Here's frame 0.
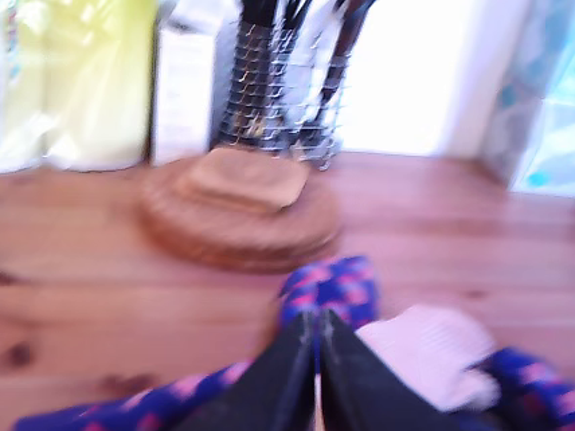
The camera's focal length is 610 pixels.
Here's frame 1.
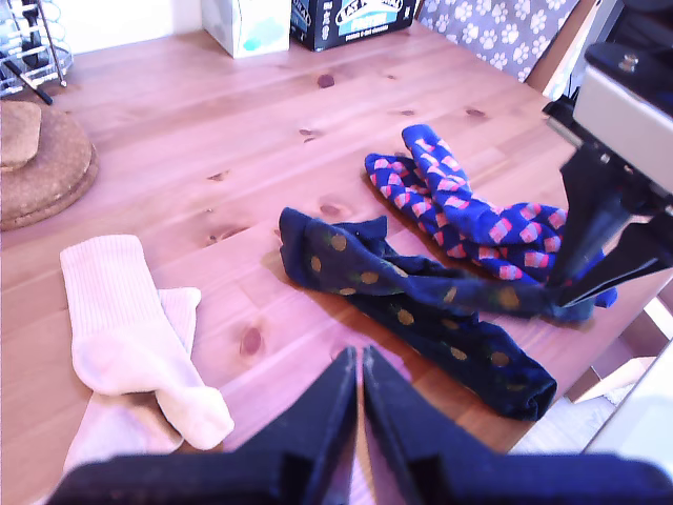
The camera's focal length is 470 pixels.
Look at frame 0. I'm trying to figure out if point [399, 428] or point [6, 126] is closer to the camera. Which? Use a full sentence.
When point [399, 428] and point [6, 126] are compared by distance to the camera, the closer is point [399, 428].

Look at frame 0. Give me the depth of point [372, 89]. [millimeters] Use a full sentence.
Point [372, 89] lies at roughly 779 millimeters from the camera.

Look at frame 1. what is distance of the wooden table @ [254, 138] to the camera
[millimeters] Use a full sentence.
In camera coordinates, the wooden table @ [254, 138] has a depth of 607 millimeters.

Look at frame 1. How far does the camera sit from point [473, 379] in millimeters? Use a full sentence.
The camera sees point [473, 379] at a depth of 407 millimeters.

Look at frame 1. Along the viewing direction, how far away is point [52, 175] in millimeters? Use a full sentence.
The range from the camera to point [52, 175] is 471 millimeters.

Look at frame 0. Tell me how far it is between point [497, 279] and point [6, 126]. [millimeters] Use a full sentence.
The actual distance between point [497, 279] and point [6, 126] is close to 472 millimeters.

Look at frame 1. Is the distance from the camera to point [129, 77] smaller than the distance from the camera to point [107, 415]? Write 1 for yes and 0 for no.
0

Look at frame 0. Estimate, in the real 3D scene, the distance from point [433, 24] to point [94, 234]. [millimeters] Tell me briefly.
Straight-line distance, point [433, 24] to point [94, 234]: 481 millimeters.

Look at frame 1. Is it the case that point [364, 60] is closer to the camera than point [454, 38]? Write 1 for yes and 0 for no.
1

